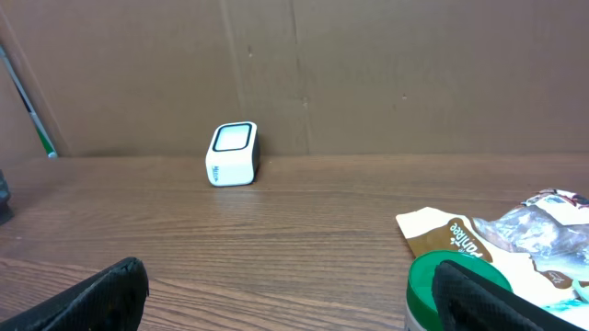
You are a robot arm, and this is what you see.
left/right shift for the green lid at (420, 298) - Right 3.4 inches.
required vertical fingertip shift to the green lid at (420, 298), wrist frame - Down 3.7 inches.
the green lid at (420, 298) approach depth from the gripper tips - 2.8 inches.
